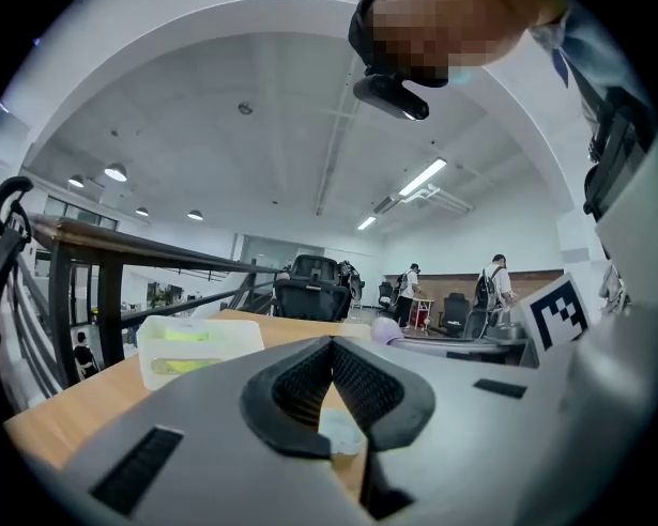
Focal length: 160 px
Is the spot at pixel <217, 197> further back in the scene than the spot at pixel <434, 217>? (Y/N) Y
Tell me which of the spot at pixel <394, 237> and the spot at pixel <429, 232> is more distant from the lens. the spot at pixel <394, 237>
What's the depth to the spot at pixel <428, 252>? 4.08 metres
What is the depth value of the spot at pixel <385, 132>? 2.12 metres
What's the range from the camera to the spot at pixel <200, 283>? 5.44 metres
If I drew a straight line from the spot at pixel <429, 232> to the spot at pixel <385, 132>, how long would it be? 3.01 metres
